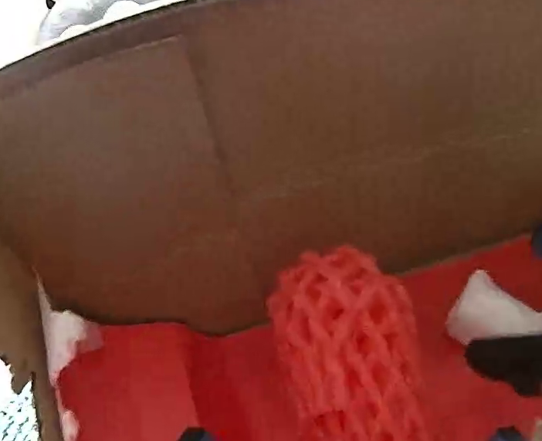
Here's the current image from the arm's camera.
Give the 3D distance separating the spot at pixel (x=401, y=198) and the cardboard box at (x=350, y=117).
Somewhere around 4.6 centimeters.
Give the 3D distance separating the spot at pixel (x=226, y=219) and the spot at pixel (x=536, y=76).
Somewhere around 11.1 centimeters.
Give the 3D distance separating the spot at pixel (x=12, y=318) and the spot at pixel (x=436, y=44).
Somewhere around 13.6 centimeters.
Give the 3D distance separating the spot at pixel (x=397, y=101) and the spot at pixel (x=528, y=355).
Somewhere around 8.3 centimeters.
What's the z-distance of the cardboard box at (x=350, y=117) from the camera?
It's about 13.2 centimeters away.
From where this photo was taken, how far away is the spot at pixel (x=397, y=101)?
Close to 13.1 centimeters.
